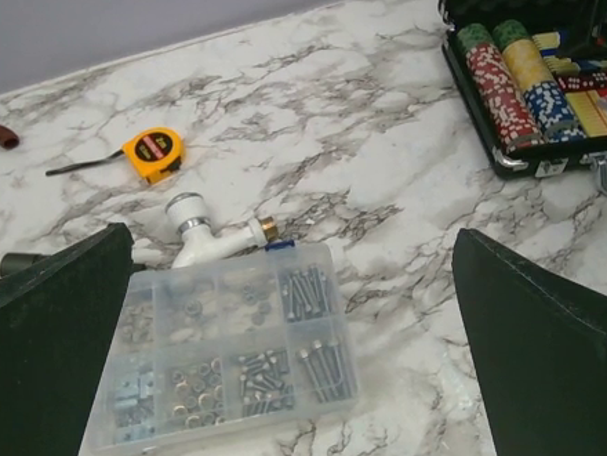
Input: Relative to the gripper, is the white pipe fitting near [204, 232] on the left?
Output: Yes.
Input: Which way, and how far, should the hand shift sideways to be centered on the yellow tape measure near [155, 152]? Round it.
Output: 16cm to the left.
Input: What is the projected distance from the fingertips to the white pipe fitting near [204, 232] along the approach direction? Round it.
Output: Around 20cm.
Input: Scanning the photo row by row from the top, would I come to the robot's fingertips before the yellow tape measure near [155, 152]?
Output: No.
